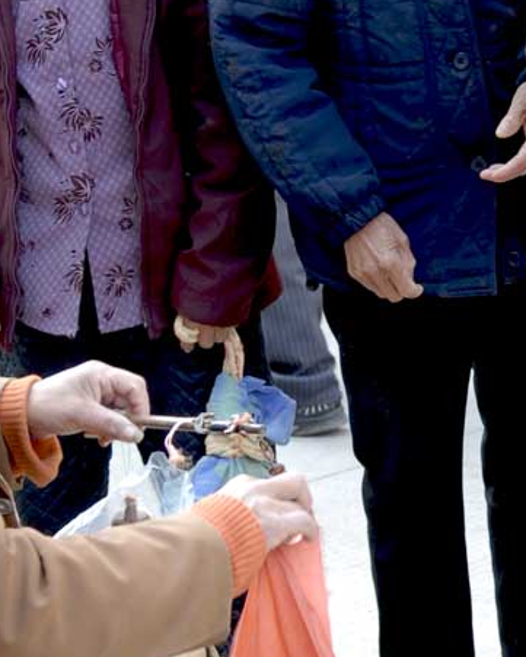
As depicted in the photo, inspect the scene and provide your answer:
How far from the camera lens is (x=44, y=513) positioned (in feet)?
11.3

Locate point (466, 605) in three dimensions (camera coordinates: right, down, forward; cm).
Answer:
(35, 47, 338)

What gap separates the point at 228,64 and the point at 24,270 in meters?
0.52

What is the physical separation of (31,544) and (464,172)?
1.34m

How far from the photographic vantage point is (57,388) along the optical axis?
2407 millimetres

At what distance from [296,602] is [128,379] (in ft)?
1.15

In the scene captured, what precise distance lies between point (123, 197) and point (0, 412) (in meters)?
0.93

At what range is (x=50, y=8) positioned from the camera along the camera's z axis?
3.22 m

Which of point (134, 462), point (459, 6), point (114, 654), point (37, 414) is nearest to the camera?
point (114, 654)

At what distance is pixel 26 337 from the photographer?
3378mm

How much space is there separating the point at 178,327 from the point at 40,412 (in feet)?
3.02

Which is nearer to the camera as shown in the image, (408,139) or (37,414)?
(37,414)

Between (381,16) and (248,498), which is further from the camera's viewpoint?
(381,16)

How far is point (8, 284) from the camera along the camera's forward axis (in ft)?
10.8

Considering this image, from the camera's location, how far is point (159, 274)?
10.8 ft

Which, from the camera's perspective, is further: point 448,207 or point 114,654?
point 448,207

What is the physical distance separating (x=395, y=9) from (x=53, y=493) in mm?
1044

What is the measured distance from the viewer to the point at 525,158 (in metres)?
2.98

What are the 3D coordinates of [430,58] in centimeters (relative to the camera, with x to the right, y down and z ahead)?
(26, -41, 304)

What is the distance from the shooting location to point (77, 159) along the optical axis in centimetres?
326

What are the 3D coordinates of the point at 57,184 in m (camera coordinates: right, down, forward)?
(-0.34, -0.24, 3.27)

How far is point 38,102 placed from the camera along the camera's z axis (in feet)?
10.6

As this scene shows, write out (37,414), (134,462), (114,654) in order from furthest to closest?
(134,462), (37,414), (114,654)
